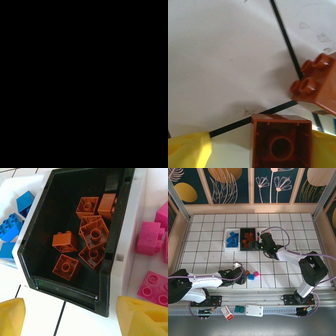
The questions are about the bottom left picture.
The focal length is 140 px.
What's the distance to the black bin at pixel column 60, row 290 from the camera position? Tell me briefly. Close to 0.175 m.
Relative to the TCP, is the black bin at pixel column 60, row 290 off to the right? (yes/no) No.
